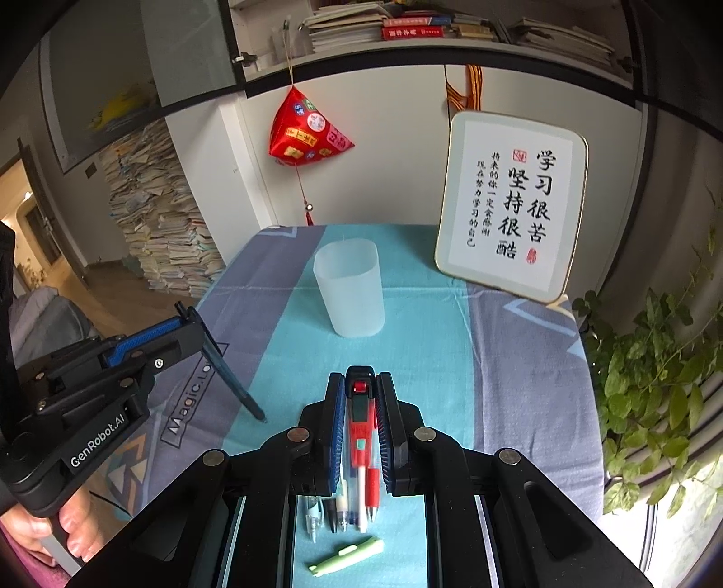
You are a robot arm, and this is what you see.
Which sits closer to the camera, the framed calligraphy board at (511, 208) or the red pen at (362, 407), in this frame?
red pen

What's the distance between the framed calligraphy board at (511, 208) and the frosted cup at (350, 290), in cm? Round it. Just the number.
24

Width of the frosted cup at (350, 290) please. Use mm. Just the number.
66

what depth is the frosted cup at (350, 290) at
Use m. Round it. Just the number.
0.28

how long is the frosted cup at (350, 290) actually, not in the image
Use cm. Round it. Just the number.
12

